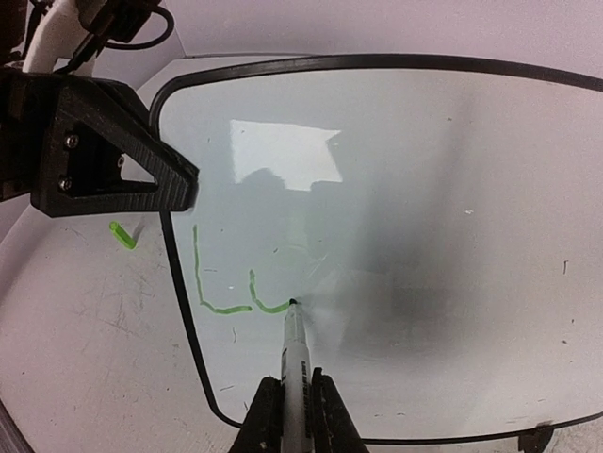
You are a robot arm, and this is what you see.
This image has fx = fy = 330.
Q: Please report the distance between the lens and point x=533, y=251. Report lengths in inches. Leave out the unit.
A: 4.5
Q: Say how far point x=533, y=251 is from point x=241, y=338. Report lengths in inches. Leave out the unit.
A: 5.7
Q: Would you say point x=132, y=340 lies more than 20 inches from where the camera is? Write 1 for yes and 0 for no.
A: 0
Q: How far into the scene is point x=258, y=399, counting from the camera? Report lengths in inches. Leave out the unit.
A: 3.1
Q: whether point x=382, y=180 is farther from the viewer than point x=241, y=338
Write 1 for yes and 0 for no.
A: 0
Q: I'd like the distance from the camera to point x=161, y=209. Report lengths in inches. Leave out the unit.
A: 5.3
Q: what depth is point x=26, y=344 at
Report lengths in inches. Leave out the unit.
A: 11.3
